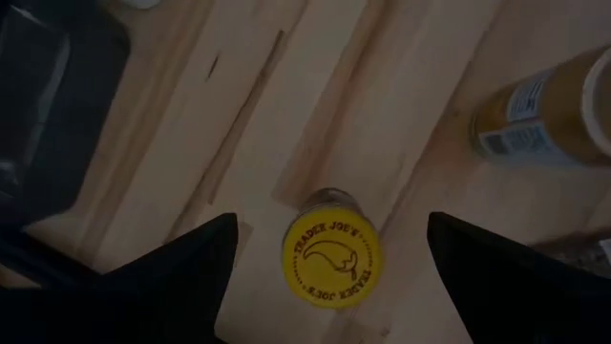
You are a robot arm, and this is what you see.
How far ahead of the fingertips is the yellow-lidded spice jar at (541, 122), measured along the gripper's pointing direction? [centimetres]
approx. 6.1 cm
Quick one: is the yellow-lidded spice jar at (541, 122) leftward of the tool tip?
no
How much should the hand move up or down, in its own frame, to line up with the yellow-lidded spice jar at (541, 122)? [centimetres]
2.7 cm up
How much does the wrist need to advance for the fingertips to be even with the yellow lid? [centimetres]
approx. 2.8 cm
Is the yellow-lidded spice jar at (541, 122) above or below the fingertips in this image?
above
